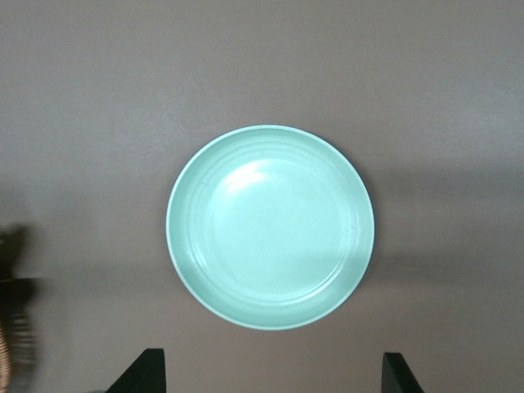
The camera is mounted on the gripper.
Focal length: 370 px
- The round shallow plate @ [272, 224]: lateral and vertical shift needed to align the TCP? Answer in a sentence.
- Getting the TCP in line with the round shallow plate @ [272, 224] takes 1.6 cm left and 5.2 cm up.
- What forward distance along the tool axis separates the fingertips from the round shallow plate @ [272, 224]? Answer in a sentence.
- To be level with the round shallow plate @ [272, 224], the gripper must still advance 21.3 cm.
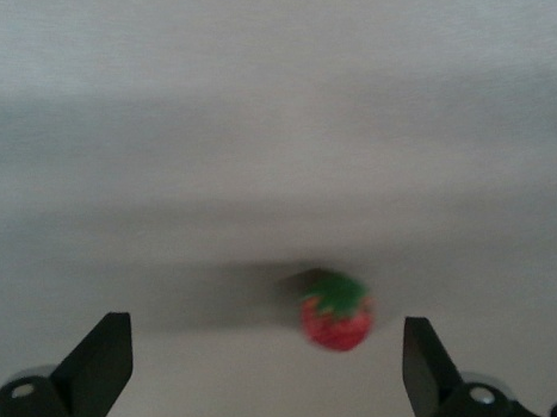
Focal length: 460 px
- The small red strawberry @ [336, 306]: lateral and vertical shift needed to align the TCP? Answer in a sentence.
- Getting the TCP in line with the small red strawberry @ [336, 306] takes 2.6 cm right and 0.4 cm up.
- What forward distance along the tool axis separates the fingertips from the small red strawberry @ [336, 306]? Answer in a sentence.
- To be level with the small red strawberry @ [336, 306], the gripper must still advance 2.4 cm.
